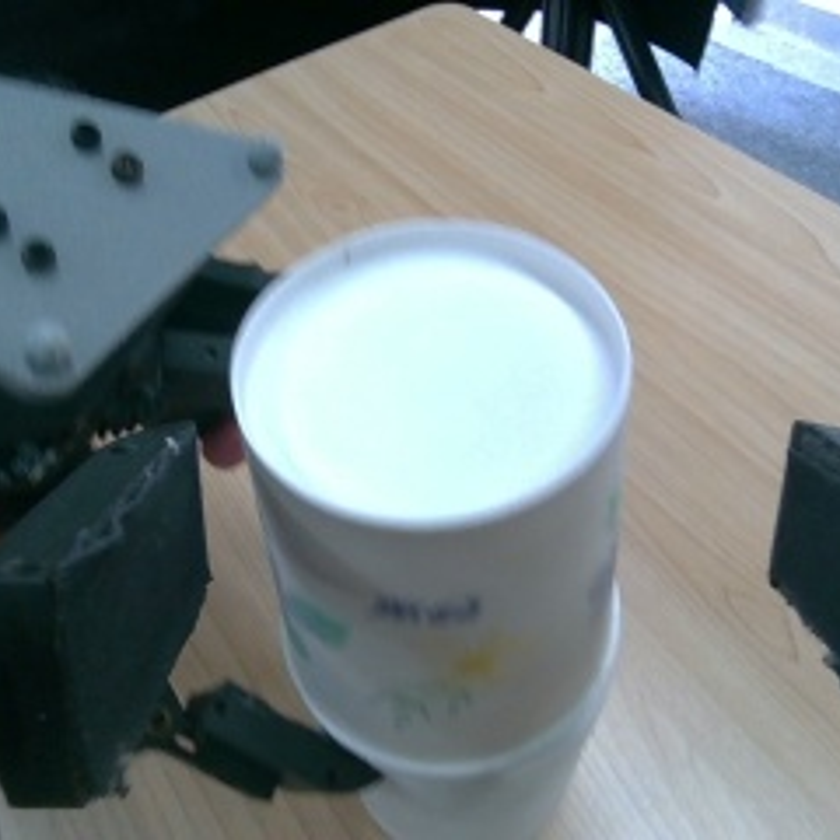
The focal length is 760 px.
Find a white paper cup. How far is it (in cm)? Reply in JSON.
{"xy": [432, 358], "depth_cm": 11.6}
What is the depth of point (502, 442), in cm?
10.6
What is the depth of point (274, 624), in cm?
27.8
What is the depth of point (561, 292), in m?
0.120
